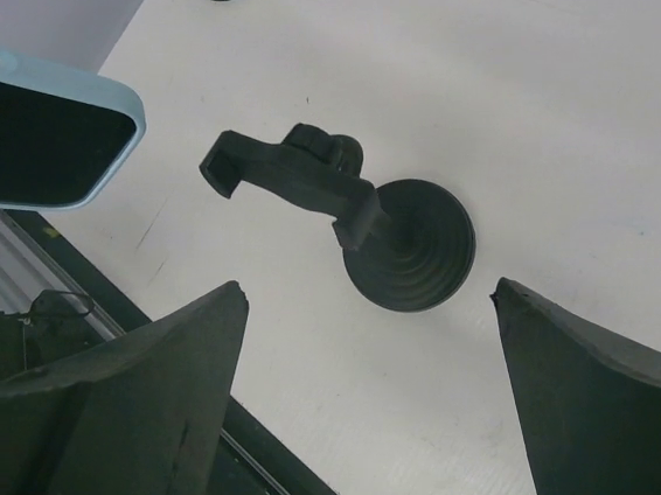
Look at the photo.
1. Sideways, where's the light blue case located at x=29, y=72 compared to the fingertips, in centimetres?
9.3 to the left
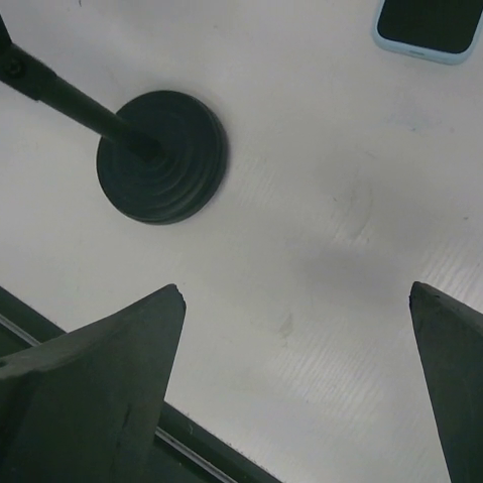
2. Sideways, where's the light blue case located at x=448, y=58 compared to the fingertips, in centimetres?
11.0 to the right
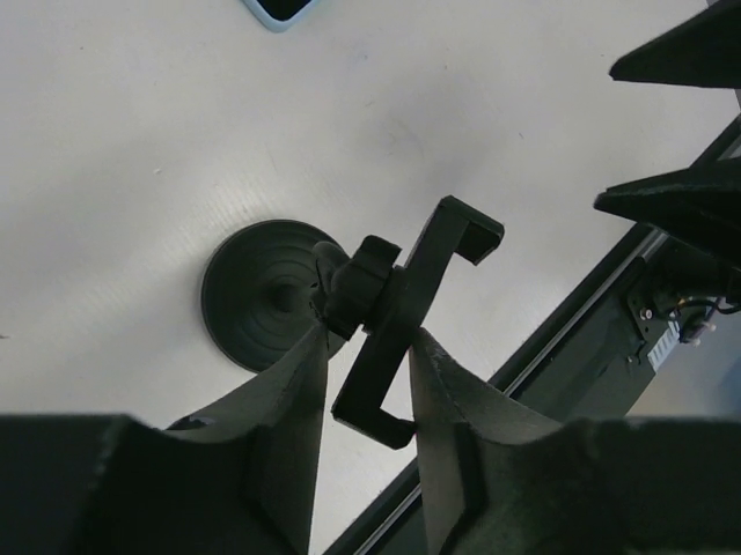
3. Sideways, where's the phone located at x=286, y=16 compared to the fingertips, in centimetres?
6.1 to the left
